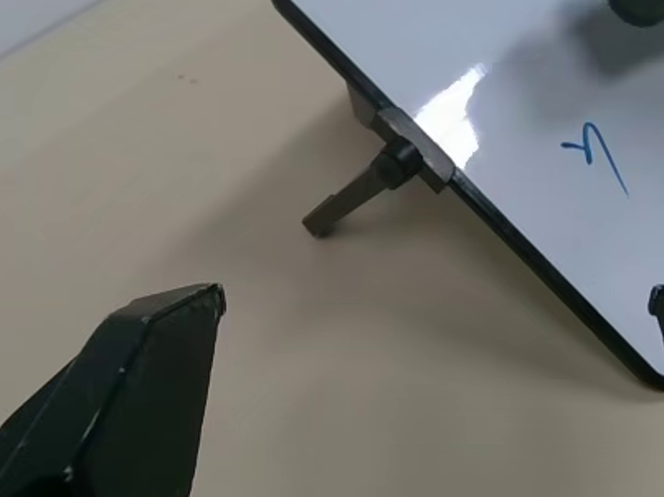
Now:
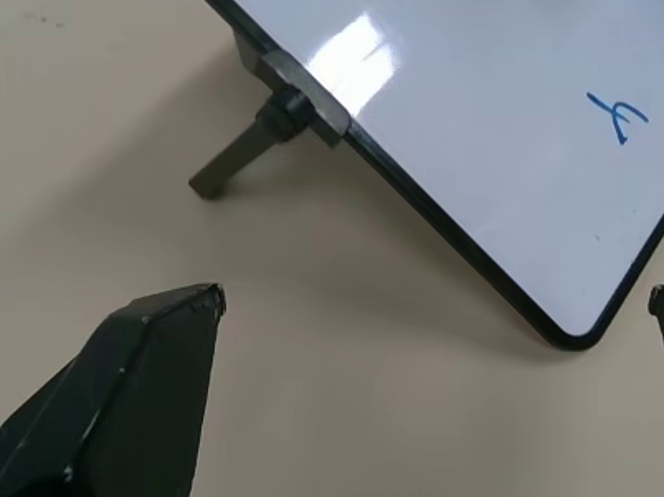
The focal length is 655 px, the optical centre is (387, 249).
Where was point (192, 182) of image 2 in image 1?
[305, 221]
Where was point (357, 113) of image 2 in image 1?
[462, 164]
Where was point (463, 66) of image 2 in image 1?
[561, 120]
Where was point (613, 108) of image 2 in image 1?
out of view
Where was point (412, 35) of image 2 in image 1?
[513, 92]
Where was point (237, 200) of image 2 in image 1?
[347, 239]
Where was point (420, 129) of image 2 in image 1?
[519, 178]
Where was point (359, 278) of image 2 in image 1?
[458, 315]
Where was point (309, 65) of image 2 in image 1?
[418, 119]
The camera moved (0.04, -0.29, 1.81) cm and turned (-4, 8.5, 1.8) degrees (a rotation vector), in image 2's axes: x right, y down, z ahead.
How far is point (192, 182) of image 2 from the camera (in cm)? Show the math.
Match in image 1: (305, 221)
Lens distortion: small
Corrected for the turn = (305, 221) rotated by (4, -8.5, -1.8) degrees = (201, 178)
Parallax in x = 201 - 192 = 9 px, too small to triangulate
Depth by eye ~ 26.4 cm
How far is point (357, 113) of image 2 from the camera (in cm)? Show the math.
Match in image 1: (462, 164)
Lens distortion: small
Corrected for the turn = (462, 164) rotated by (4, -8.5, -1.8) degrees = (361, 117)
Parallax in x = 361 - 357 = 4 px, too small to triangulate
Depth by eye ~ 20.0 cm
